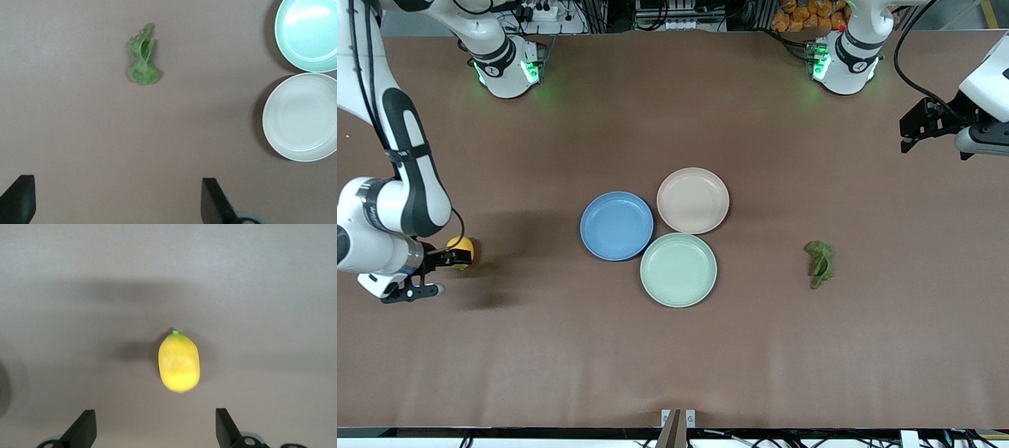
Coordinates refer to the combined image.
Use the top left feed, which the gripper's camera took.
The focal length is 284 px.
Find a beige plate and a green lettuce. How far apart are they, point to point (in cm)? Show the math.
Beige plate: pixel (307, 116), depth ≈ 62.7 cm
Green lettuce: pixel (143, 56), depth ≈ 59.1 cm
Gap in the image plane ≈ 39.1 cm
Depth gap = 62.7 − 59.1 = 3.6 cm
Distance = √(gap in the image plane² + depth gap²) = √(39.1² + 3.6²) = 39.3 cm
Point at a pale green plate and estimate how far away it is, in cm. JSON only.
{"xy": [321, 22], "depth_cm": 60.1}
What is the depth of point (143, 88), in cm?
62.8
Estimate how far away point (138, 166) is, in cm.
64.8
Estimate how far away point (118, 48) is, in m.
0.617
